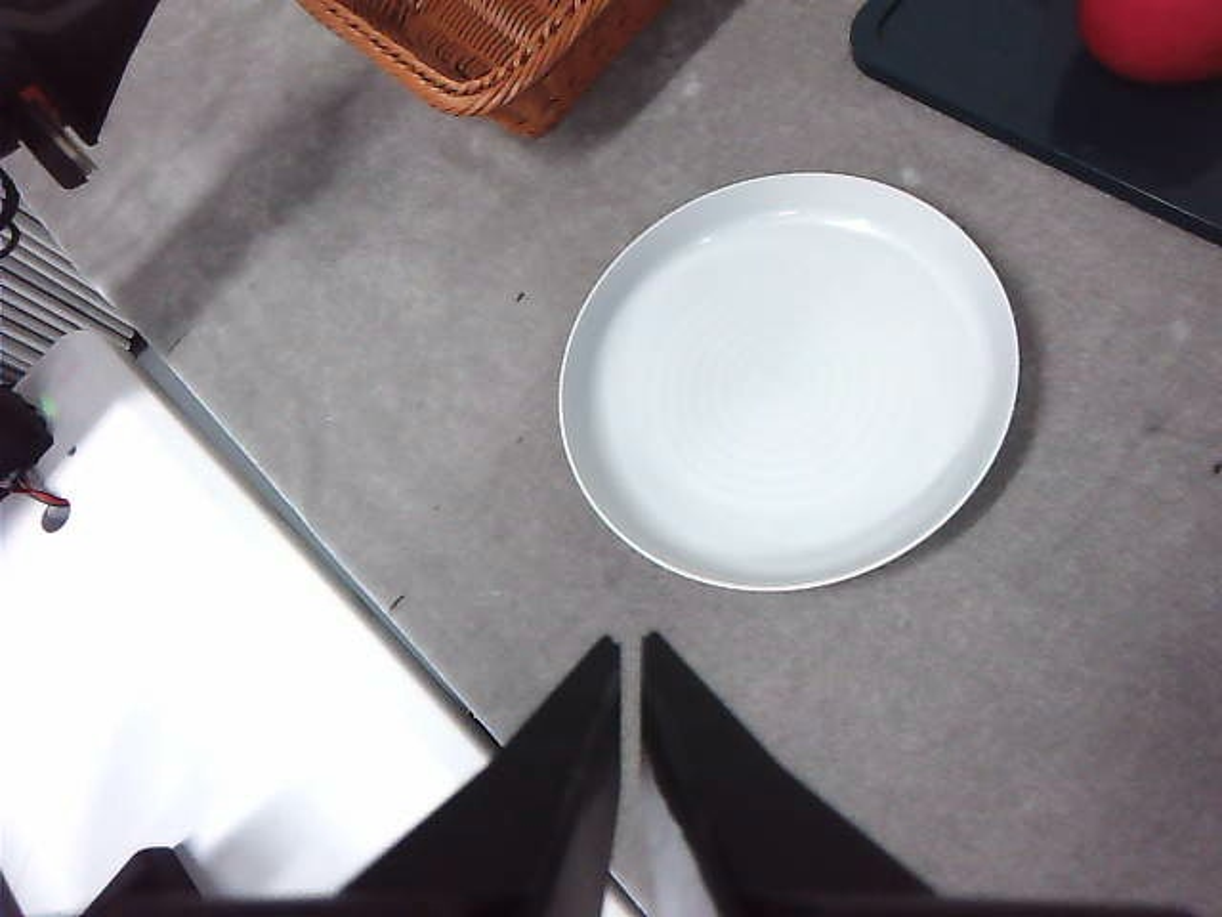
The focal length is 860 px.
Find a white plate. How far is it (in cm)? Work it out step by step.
Pixel: (791, 367)
Endpoints: (560, 382), (1016, 382)
Size in pixels = 1016 - 560 = 456 px
Real size ≈ 18.5 cm
Distance = focal length · real size / size in pixels = 860 · 18.5 / 456 = 34.9 cm
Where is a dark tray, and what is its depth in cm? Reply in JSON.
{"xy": [1007, 67], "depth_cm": 38.0}
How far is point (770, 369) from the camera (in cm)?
36.9
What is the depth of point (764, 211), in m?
0.389
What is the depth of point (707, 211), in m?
0.392
